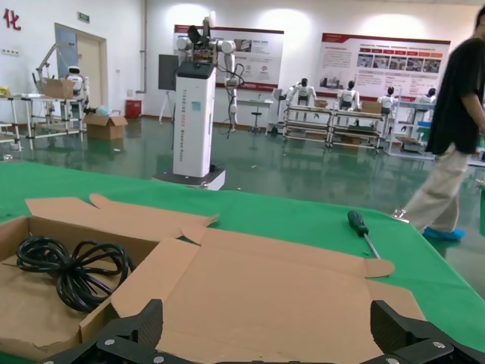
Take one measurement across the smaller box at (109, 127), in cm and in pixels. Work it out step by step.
Physical size ≈ 61.8 cm
Opposite edges: (87, 126), (124, 128)
Size in pixels = √((124 − 87)² + (128 − 126)²) = 37 px
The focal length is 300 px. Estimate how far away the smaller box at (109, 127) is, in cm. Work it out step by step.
Distance from the camera = focal length × physical size ÷ size in pixels = 300 × 61.8 ÷ 37 = 501.1 cm
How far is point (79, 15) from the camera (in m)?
5.552
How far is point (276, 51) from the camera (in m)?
6.328
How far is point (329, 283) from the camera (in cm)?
36.6
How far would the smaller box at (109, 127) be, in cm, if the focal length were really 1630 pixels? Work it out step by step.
Distance from the camera = focal length × physical size ÷ size in pixels = 1630 × 61.8 ÷ 37 = 2722.5 cm
